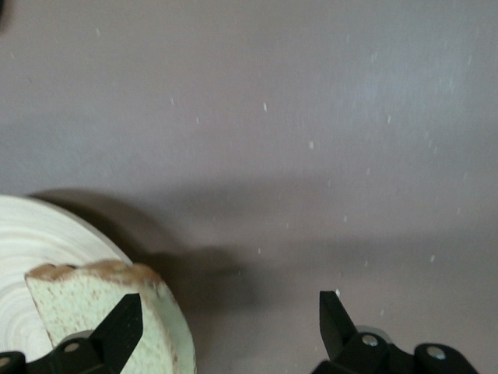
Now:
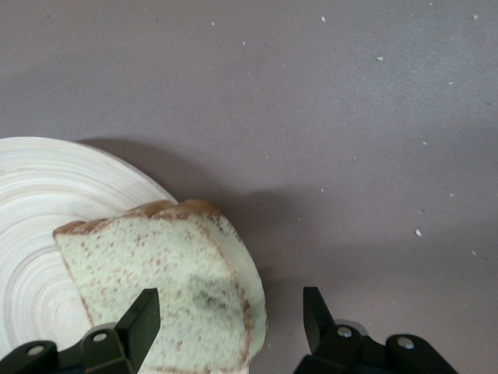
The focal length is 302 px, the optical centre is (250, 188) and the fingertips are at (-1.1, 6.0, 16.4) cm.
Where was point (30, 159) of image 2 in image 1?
[6, 212]
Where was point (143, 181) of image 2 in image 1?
[103, 240]
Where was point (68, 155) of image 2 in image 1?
[38, 212]
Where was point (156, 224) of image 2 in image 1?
[107, 284]
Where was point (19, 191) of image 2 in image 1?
out of view
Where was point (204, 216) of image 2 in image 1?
[145, 283]
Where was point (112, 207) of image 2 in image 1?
[77, 256]
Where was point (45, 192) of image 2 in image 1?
[20, 238]
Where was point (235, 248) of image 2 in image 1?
[169, 311]
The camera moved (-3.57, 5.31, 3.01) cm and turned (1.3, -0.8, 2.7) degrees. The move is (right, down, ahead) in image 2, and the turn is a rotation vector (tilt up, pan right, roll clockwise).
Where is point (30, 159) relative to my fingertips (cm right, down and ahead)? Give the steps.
Match in image 1: (6, 212)
Lens distortion: small
With the camera's turn undone = (6, 212) rotated by (-1.3, 0.8, -2.7) degrees = (14, 230)
Shift in y = 230 - 159 = 71 px
Pixels from centre = 230 - 188 = 42 px
Depth = (focal length * move down - pixels from centre * move ahead) / shift = (302 * 5.31 - 42 * 3.01) / 71 = (1603.62 - 126.42) / 71 = 1477.2 / 71 = 20.8 cm
Right of the camera: about -15.4 cm
Down from the camera: about -2.0 cm
From the fingertips = (right, down, depth) - fingertips = (-15.4, -2.0, 20.8) - (-1.1, 6.0, 16.4) = (-14.3, -8.0, 4.4) cm
Would the fingertips close on that exact spot? no
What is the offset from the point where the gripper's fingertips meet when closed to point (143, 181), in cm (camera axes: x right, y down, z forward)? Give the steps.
Match in image 1: (103, 240)
Lens distortion: small
With the camera's turn undone = (103, 240) rotated by (-1.3, 0.8, -2.7) degrees = (110, 253)
Shift in y = 253 - 181 = 72 px
Pixels from centre = 253 - 188 = 65 px
Depth = (focal length * move down - pixels from centre * move ahead) / shift = (302 * 5.31 - 65 * 3.01) / 72 = (1603.62 - 195.65) / 72 = 1407.97 / 72 = 19.6 cm
Right of the camera = (x - centre x) * depth / focal length = (143 - 250) * 19.6 / 302 = -6.9 cm
Down from the camera = (y - centre y) * depth / focal length = (181 - 188) * 19.6 / 302 = -0.5 cm
From the fingertips = (right, down, depth) - fingertips = (-6.9, -0.5, 19.6) - (-1.1, 6.0, 16.4) = (-5.8, -6.5, 3.2) cm
Would the fingertips close on that exact spot? no
